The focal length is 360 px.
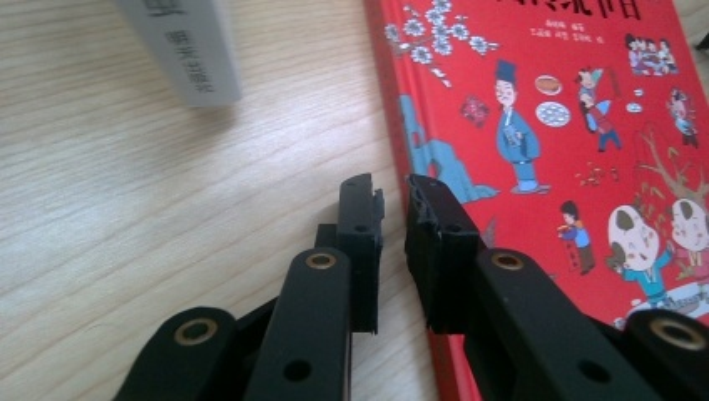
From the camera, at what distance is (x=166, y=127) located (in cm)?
9.8

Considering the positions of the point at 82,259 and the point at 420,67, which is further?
the point at 420,67

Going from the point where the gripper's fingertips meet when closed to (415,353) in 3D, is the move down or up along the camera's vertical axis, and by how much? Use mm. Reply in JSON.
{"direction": "down", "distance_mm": 44}

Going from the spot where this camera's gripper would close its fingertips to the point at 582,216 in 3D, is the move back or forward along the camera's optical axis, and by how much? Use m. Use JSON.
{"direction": "forward", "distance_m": 0.021}

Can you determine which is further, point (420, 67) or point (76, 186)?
point (420, 67)

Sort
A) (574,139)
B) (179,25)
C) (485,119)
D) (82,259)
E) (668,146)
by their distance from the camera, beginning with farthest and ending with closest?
(668,146)
(574,139)
(485,119)
(82,259)
(179,25)

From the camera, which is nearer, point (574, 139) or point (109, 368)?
point (109, 368)

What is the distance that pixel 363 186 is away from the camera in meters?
0.090

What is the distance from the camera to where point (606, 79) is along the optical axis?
6.10 inches

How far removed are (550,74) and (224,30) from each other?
5.03 inches

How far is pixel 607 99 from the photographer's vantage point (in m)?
0.152

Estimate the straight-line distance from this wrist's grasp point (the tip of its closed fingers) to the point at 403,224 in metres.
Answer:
0.008

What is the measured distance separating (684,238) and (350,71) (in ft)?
0.505

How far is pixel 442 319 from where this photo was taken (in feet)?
0.261

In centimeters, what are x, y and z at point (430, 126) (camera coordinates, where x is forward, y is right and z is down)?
(10.5, 2.2, -2.2)

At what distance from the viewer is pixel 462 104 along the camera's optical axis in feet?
0.365

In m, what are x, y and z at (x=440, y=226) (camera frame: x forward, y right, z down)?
(0.074, 0.018, 0.005)

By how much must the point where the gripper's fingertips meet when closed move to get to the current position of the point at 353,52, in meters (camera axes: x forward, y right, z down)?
(0.013, -0.010, -0.053)

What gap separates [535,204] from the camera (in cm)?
11.2

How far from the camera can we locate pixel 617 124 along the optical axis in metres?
0.151

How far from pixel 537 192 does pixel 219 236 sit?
0.096 meters

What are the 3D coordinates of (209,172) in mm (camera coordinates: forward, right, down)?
(100, -40, -8)

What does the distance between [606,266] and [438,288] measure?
0.301 ft

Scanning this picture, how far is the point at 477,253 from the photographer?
0.075 metres

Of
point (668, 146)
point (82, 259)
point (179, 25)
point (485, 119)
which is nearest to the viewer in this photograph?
point (179, 25)

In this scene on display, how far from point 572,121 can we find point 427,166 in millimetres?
81

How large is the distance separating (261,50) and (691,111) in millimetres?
200
